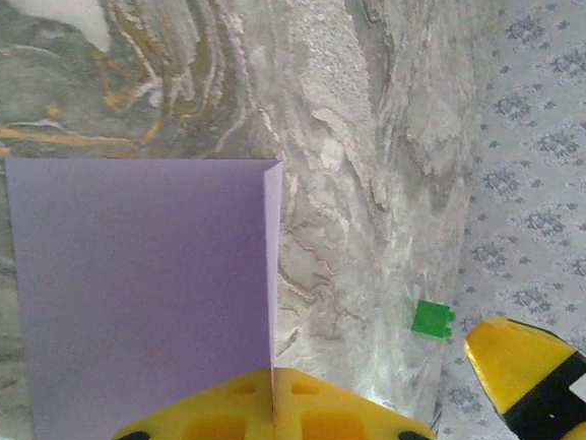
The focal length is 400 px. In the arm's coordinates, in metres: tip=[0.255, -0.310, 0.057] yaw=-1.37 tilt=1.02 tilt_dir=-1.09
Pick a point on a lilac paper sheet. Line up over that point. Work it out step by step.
Lilac paper sheet: pixel (140, 303)
Going straight down, the gripper lands at: (150, 347)
Gap right in the image ~ -0.016 m
Gap up in the image ~ 0.023 m
Image right, in the arm's axes = (cos(yaw), sin(yaw)) = (cos(-1.37), sin(-1.37)) = (0.199, -0.980)
Image up, in the arm's axes = (-sin(yaw), cos(yaw)) = (0.980, 0.199)
Move = gap right * image right + gap up * image up = -0.016 * (0.199, -0.980) + 0.023 * (0.980, 0.199) = (0.019, 0.020) m
New position = tip + move = (0.255, -0.310) + (0.019, 0.020) = (0.274, -0.290) m
Distance to move = sqrt(0.019**2 + 0.020**2) = 0.028 m
Lined up already (within 0.02 m)? 0.028 >= 0.02, so no
